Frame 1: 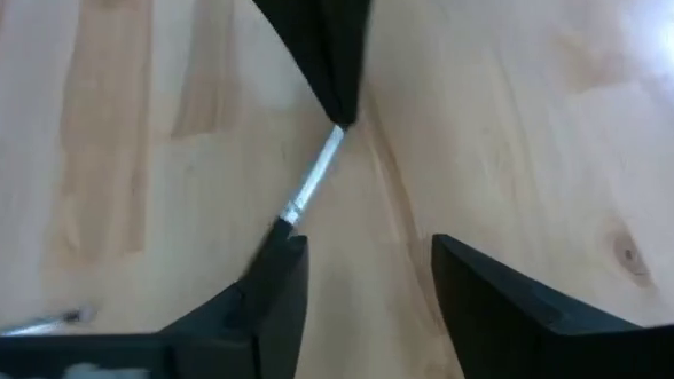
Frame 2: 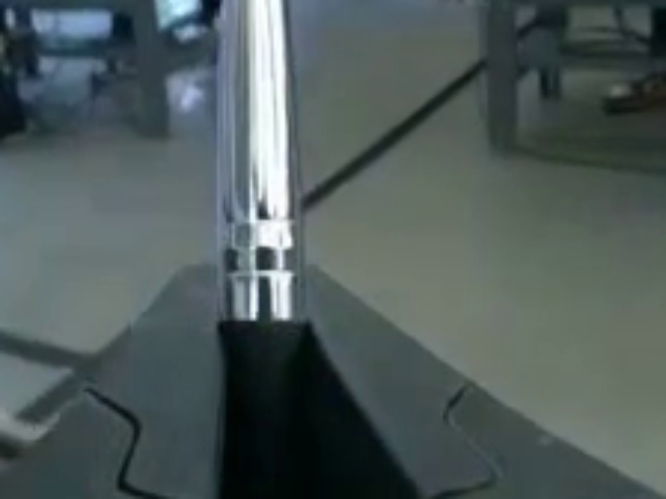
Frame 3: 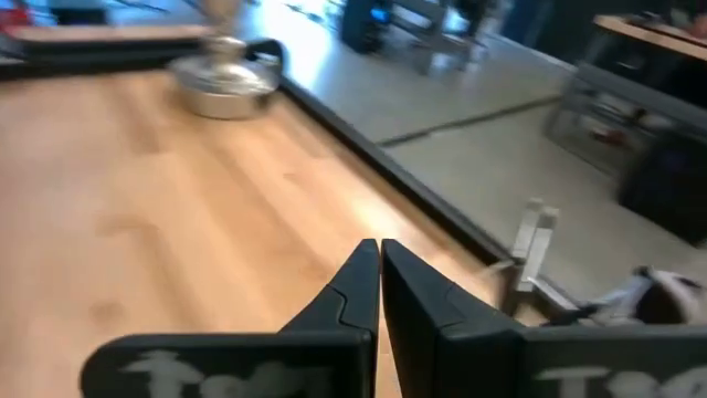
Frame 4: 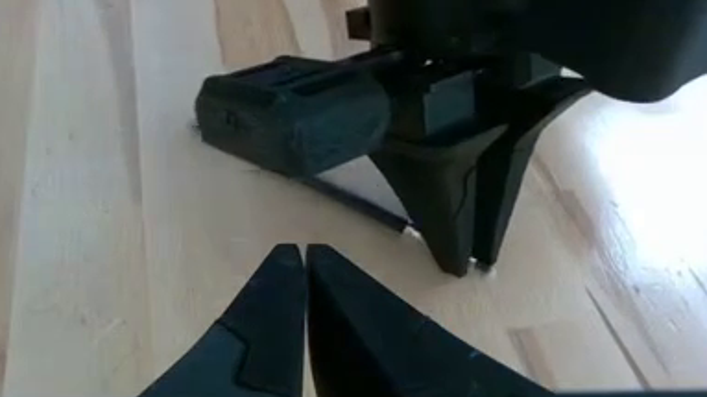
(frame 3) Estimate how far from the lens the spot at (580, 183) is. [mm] 2219 millimetres
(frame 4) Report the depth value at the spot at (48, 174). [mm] 225 millimetres
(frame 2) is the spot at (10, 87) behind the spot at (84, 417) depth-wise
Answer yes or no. Yes
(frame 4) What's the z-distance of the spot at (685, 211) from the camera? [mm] 312 millimetres
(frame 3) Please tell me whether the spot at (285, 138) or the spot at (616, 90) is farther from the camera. The spot at (616, 90)
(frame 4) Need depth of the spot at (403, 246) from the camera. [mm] 252 millimetres
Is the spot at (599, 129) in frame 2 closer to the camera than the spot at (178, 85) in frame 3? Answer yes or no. No
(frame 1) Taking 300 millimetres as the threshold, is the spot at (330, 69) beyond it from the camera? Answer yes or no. No
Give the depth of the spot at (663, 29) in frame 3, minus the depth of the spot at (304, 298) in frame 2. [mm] 1973 millimetres
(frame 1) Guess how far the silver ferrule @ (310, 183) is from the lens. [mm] 148 millimetres
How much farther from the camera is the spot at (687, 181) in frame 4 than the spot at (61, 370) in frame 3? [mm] 125 millimetres
